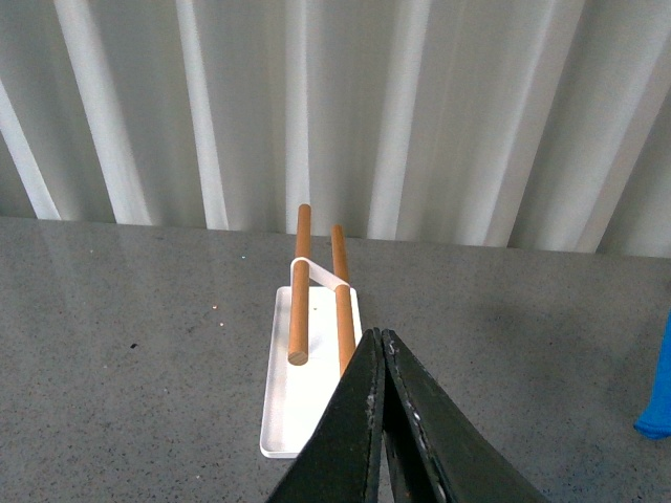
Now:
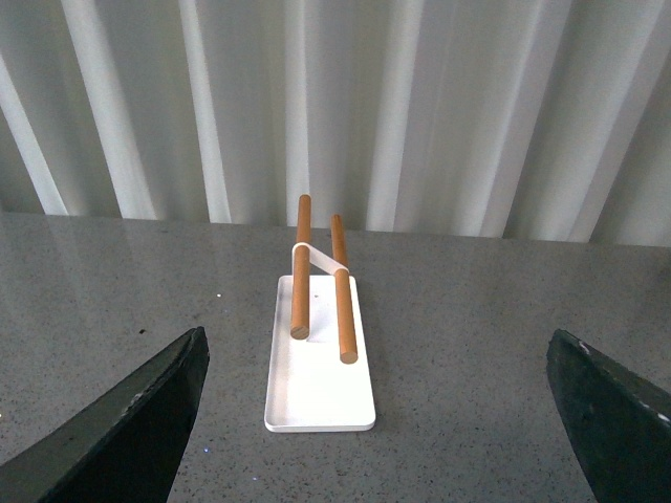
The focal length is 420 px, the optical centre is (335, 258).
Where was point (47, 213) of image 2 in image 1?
[39, 217]
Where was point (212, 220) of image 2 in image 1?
[209, 226]
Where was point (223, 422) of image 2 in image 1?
[216, 447]
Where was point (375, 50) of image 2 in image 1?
[379, 54]
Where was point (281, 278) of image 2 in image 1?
[279, 289]
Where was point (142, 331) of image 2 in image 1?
[133, 345]
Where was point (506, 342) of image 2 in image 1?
[513, 359]
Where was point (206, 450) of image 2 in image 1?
[197, 477]
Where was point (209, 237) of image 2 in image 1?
[205, 244]
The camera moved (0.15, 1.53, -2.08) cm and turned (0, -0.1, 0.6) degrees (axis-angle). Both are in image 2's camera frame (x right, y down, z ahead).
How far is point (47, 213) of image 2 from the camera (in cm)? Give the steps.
Same point in image 1: (39, 217)
Lens distortion: small
Without the rotation = (39, 217) rotated by (0, 0.1, -0.6) degrees = (40, 220)
Shift in x = 40 − 47 = -7 px, too small to triangulate
Depth by eye ≈ 75.0 cm
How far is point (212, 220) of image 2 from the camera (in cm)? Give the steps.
Same point in image 1: (209, 226)
Lens distortion: small
Without the rotation = (209, 226) rotated by (0, 0.1, -0.6) degrees = (209, 227)
Shift in y = 227 − 220 = 7 px, too small to triangulate
Depth by eye ≈ 74.5 cm
